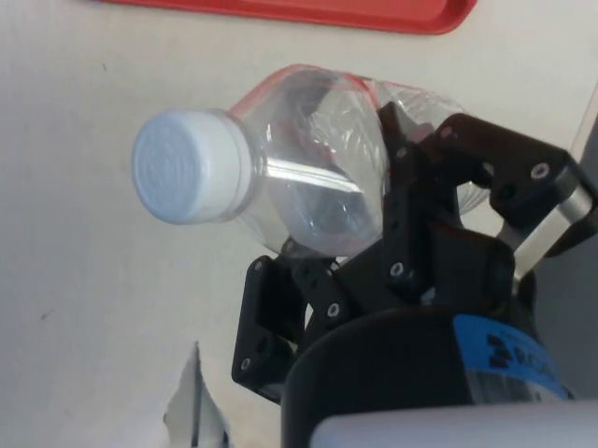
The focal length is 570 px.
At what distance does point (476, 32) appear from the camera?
0.56 m

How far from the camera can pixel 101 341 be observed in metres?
0.59

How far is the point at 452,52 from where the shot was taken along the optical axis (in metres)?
0.56

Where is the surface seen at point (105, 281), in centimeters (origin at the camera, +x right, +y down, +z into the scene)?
(-19.2, 4.7, 56.1)

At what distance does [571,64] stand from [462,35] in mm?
143

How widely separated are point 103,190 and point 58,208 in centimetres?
4.2

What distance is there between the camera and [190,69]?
1.608 ft

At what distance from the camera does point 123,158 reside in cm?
50.9

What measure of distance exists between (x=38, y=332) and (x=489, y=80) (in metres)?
0.52

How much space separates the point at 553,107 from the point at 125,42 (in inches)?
17.72

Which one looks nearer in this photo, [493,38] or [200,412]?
[493,38]

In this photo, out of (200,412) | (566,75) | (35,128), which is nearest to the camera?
(35,128)

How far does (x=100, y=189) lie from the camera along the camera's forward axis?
0.52 m

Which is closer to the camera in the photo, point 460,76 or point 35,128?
point 35,128

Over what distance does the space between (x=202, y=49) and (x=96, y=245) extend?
209mm

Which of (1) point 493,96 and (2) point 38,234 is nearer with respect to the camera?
(2) point 38,234

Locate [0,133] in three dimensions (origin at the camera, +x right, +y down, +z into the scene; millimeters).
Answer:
(-246, -82, 469)

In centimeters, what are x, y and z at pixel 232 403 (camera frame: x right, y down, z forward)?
(-8.2, 20.5, 68.7)

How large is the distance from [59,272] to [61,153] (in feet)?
0.39

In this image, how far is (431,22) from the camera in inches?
20.88

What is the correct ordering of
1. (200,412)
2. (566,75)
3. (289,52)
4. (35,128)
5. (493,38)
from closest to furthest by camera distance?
(35,128) < (289,52) < (493,38) < (566,75) < (200,412)

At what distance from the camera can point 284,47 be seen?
50.6 cm

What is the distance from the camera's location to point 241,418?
0.70 metres
